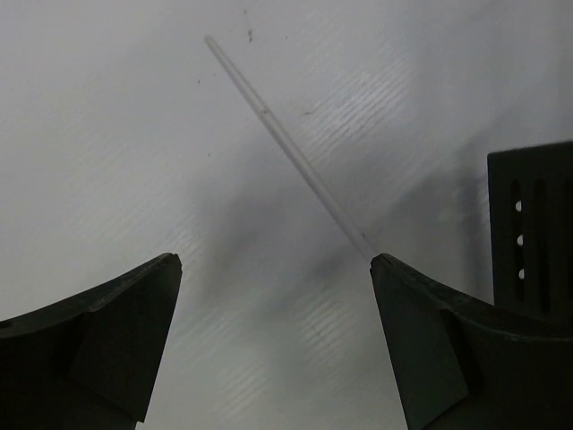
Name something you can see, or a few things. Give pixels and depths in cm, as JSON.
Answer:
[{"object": "pale chopstick", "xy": [286, 142], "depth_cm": 18.9}, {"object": "holder", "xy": [533, 223], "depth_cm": 13.4}, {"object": "tabletop", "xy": [106, 135], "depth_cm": 18.5}]

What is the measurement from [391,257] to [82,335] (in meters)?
0.103

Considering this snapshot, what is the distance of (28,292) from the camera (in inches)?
7.59

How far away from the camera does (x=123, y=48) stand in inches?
7.11

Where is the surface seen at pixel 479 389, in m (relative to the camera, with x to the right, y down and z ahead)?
(0.037, 0.033, 0.068)

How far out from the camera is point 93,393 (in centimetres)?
8.5

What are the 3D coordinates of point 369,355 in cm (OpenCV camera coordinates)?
(4.7, 7.9, 20.4)

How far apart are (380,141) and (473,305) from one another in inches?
4.81

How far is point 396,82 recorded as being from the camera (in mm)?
188

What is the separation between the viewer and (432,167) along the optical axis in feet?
0.635

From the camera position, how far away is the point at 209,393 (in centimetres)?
20.3

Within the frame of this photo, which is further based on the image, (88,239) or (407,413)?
(88,239)

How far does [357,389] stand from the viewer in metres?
0.206

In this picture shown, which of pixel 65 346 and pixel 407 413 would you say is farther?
pixel 407 413

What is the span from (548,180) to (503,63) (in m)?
0.098

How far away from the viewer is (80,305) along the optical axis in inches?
3.53

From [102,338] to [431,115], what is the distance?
0.601 feet

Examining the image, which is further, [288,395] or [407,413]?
[288,395]
